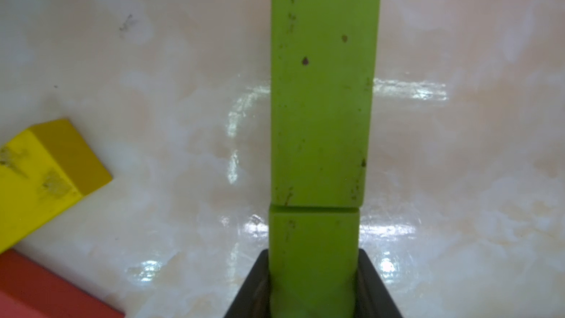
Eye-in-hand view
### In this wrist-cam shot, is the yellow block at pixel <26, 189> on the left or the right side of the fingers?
left

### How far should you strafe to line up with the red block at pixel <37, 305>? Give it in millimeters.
left by 118 mm

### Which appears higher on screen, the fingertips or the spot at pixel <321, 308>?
the fingertips

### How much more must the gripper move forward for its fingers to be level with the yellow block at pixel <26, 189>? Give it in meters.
0.009 m

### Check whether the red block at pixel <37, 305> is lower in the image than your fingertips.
yes

